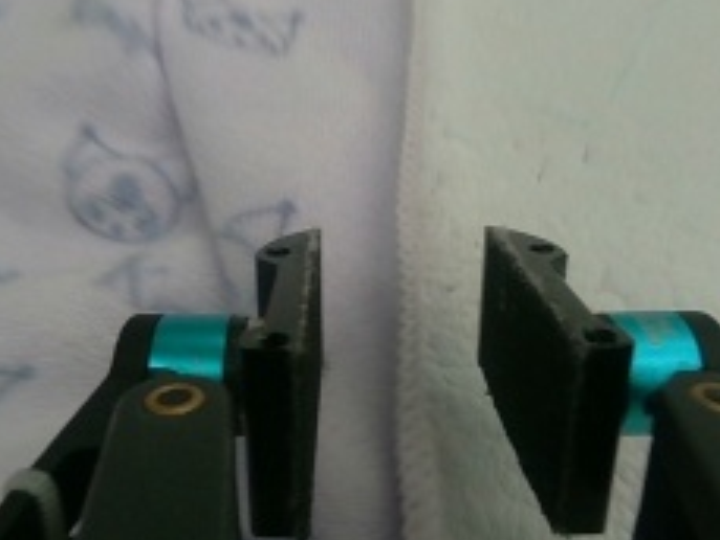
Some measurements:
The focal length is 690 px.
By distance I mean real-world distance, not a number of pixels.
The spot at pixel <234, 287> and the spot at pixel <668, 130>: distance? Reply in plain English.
Straight-line distance, the spot at pixel <234, 287> to the spot at pixel <668, 130>: 0.093 m.
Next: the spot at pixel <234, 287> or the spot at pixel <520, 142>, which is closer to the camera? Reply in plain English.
Of the spot at pixel <520, 142> and the spot at pixel <234, 287>, the one nearer the lens is the spot at pixel <234, 287>.
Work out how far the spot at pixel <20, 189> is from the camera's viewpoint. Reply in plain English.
From where the picture was taken, the spot at pixel <20, 189> is about 0.124 m away.
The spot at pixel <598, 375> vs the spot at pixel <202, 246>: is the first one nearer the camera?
Yep.
